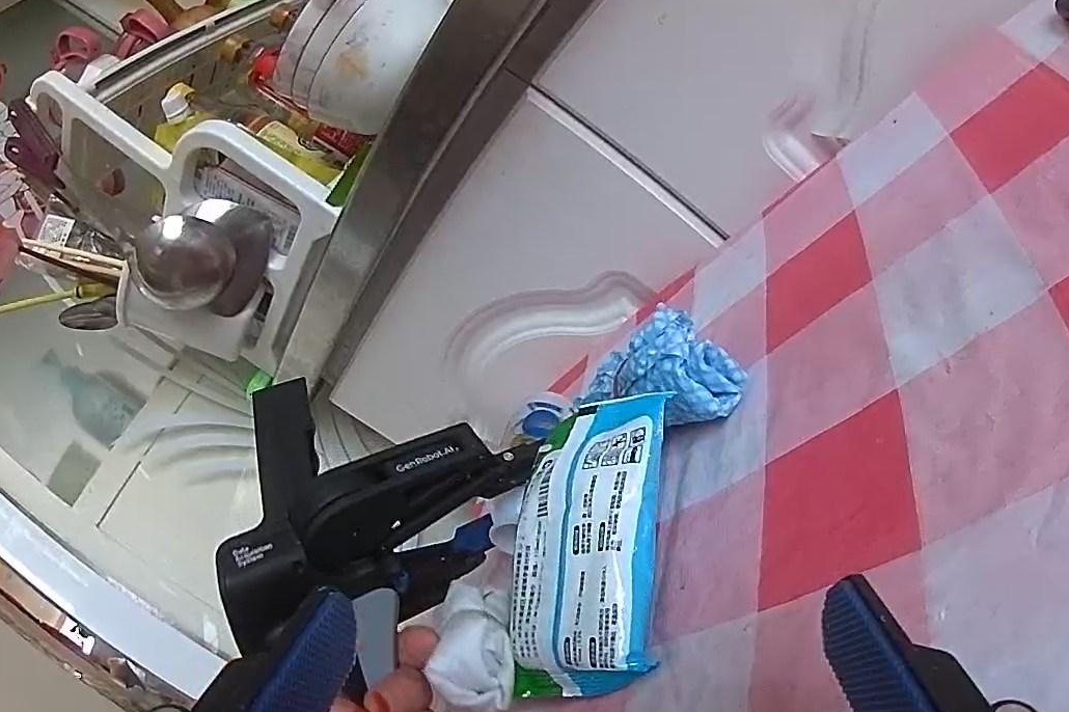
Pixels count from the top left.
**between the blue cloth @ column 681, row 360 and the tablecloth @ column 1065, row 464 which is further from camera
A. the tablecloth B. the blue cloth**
B

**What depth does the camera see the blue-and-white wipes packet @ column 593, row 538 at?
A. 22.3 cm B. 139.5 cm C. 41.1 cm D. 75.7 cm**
A

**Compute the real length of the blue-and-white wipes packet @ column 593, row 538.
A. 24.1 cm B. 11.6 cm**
B

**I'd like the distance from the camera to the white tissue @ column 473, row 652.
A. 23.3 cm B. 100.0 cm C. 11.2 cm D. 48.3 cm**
A

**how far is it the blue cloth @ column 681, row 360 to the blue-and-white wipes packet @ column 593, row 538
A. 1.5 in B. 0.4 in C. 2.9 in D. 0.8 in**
C

